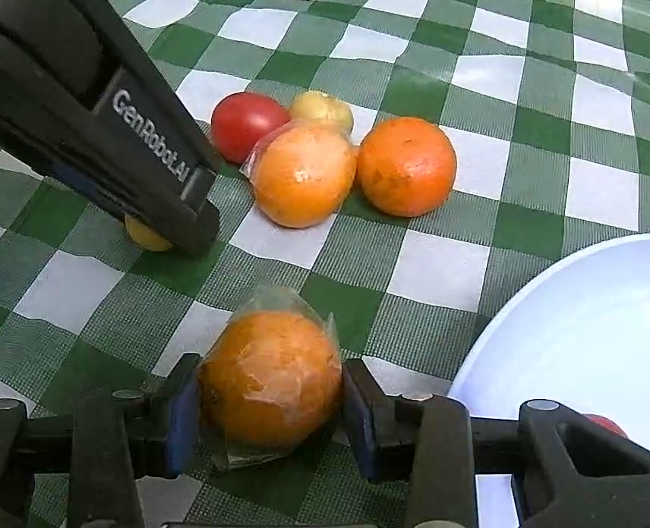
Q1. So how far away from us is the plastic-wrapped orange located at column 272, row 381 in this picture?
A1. about 12.2 cm

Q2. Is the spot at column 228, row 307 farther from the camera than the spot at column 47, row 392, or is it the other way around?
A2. the spot at column 228, row 307

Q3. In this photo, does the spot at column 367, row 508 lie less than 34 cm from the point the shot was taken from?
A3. yes

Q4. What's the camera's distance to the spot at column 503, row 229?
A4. about 21.0 cm

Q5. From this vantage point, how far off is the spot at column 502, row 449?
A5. about 9.2 cm

